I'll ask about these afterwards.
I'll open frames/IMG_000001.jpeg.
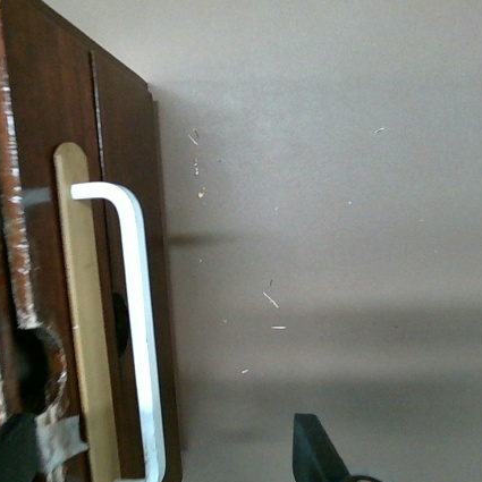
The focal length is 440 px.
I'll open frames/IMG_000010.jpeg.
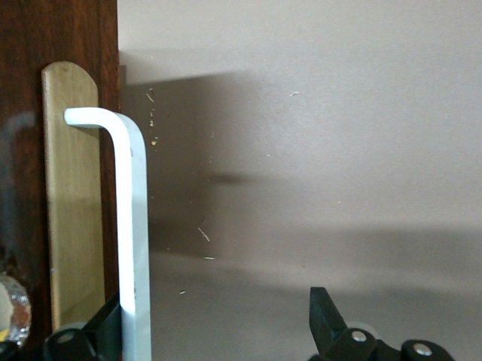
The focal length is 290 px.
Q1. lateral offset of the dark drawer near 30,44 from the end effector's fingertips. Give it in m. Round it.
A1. Left by 0.08 m

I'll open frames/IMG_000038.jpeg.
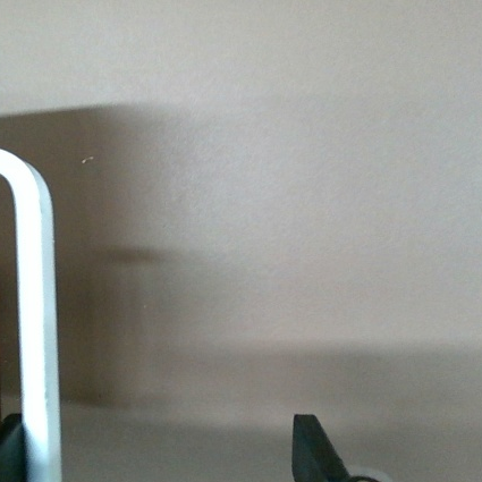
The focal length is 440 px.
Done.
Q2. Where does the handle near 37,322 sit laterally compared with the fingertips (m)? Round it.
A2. Left by 0.04 m

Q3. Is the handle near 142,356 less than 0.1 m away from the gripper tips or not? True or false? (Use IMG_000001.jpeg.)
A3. True

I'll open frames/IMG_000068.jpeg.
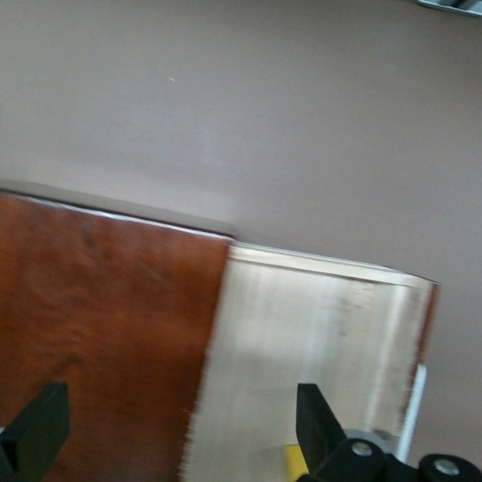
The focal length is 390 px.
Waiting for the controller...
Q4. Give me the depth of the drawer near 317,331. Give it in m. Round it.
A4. Approx. 0.39 m

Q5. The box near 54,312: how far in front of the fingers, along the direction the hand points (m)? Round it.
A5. Approx. 0.13 m

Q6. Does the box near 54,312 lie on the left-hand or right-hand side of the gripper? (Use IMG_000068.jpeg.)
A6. Left

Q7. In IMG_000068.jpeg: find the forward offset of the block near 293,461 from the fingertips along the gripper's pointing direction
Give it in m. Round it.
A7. Approx. 0.22 m

